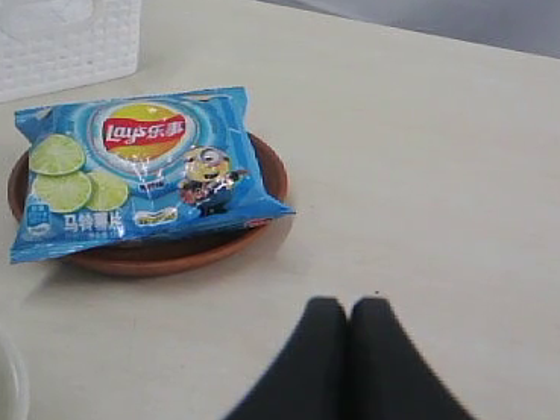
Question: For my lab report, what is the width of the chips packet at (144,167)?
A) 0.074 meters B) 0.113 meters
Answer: B)

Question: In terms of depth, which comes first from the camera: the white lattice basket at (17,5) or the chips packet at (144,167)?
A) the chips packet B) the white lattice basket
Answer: A)

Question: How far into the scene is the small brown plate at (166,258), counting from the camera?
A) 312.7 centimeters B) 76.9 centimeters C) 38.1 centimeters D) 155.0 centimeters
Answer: C)

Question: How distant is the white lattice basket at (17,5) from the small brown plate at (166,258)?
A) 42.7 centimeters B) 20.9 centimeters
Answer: B)

